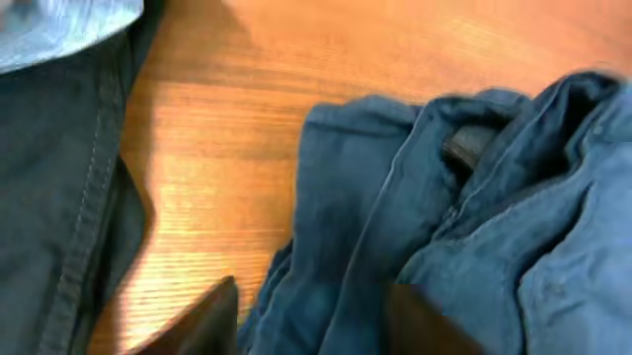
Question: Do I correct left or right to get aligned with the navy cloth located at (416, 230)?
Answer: right

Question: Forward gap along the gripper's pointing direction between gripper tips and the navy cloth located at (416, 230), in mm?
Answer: 83 millimetres

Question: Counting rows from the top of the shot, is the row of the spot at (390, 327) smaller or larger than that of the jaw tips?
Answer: larger

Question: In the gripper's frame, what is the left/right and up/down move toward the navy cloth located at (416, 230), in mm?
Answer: 59 millimetres right, 37 millimetres down

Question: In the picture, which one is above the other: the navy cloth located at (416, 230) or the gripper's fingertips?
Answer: the navy cloth located at (416, 230)

